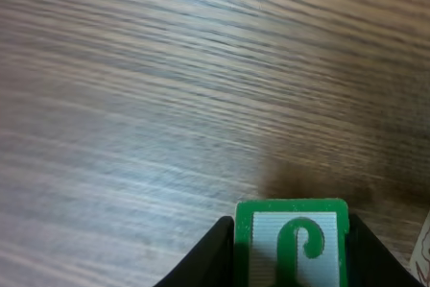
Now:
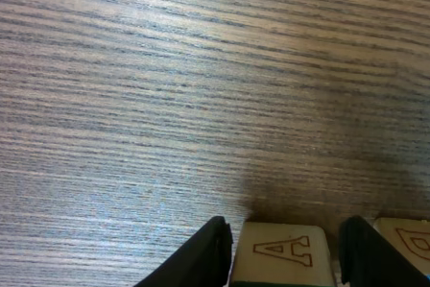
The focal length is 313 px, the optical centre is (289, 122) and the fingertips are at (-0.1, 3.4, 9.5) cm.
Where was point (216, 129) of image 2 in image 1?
[291, 92]
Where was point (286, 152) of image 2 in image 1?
[355, 123]
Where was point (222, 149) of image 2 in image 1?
[293, 112]
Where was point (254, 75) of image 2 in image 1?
[336, 42]
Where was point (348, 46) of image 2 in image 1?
out of view
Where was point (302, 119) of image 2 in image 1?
[377, 92]
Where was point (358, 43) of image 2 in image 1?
out of view
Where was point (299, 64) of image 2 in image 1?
[383, 37]
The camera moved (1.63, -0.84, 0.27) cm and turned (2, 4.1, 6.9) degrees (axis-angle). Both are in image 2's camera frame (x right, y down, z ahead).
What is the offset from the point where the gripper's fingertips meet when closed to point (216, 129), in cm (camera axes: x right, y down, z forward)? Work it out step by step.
In image 1: (291, 92)
Lens distortion: small
Without the rotation = (291, 92) rotated by (-2, -4.1, -6.9) degrees = (266, 104)
Shift in x = 266 - 216 = 50 px
Pixels from centre = 266 - 289 = -23 px
Depth = (focal length * move right - pixels from centre * move ahead) / shift = (313 * 1.63 - (-23) * 0.27) / 50 = (510.19 - (-6.21)) / 50 = 516.4 / 50 = 10.3 cm
Right of the camera = (x - centre x) * depth / focal length = (216 - 289) * 10.3 / 313 = -2.4 cm
Down from the camera = (y - centre y) * depth / focal length = (129 - 122) * 10.3 / 313 = 0.2 cm
From the fingertips = (right, down, depth) - fingertips = (-2.4, 0.2, 10.3) - (-0.1, 3.4, 9.5) = (-2.3, -3.2, 0.8) cm
Would closing now pinch that exact spot? no
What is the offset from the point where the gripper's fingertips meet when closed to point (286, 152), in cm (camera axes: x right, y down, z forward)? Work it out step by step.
In image 1: (355, 123)
Lens distortion: small
Without the rotation = (355, 123) rotated by (-2, -4.1, -6.9) degrees = (332, 127)
Shift in x = 332 - 286 = 46 px
Pixels from centre = 332 - 289 = 43 px
Depth = (focal length * move right - pixels from centre * move ahead) / shift = (313 * 1.63 - 43 * 0.27) / 46 = (510.19 - 11.61) / 46 = 498.58 / 46 = 10.8 cm
Right of the camera = (x - centre x) * depth / focal length = (286 - 289) * 10.8 / 313 = -0.1 cm
Down from the camera = (y - centre y) * depth / focal length = (152 - 122) * 10.8 / 313 = 1.0 cm
From the fingertips = (right, down, depth) - fingertips = (-0.1, 1.0, 10.8) - (-0.1, 3.4, 9.5) = (0.0, -2.4, 1.3) cm
Would closing now pinch that exact spot? no
